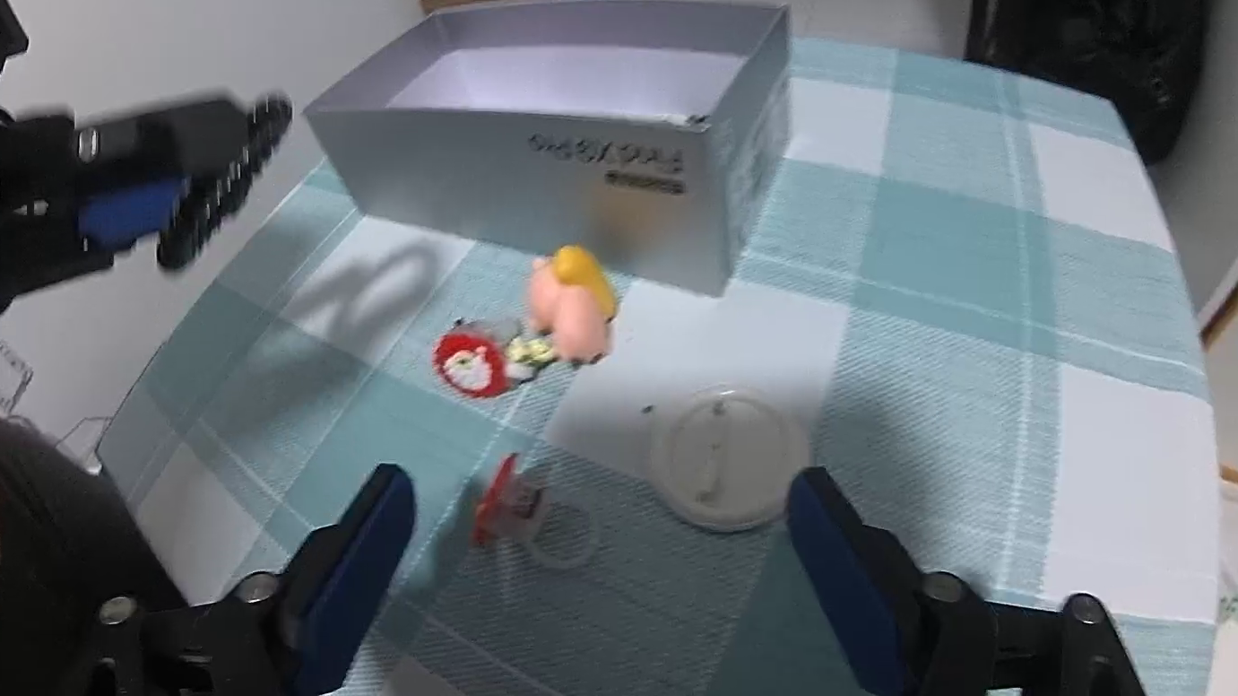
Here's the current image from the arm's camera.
Would the white round disc be narrow enough for fingers opened to 0.7 inches?
(A) No (B) Yes
Answer:
A
To reach the grey box at pixel column 617, row 126, which vertical direction in the picture must the white round disc travel?
(A) down (B) up
Answer:
B
